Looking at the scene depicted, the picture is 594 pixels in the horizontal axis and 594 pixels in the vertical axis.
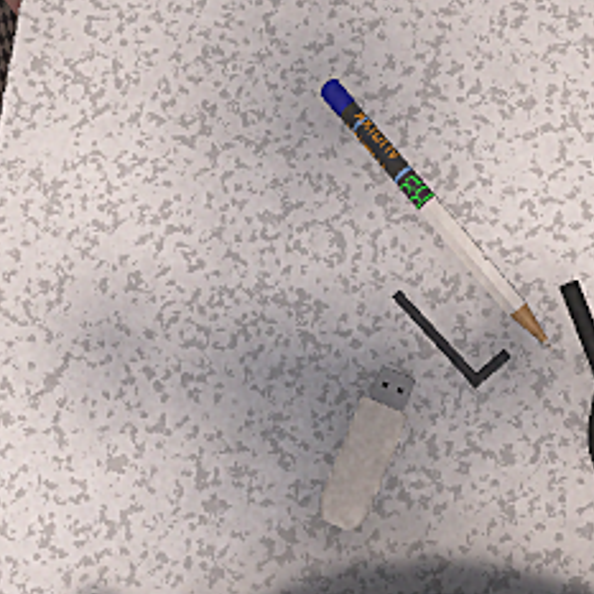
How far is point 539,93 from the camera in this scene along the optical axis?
0.721 ft

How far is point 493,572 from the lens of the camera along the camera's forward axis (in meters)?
0.18

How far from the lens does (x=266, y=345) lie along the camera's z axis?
0.674 ft

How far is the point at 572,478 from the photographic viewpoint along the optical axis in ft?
0.62

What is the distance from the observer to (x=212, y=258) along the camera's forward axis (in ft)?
0.70

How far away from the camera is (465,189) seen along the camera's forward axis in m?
0.21

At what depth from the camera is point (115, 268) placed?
0.708ft
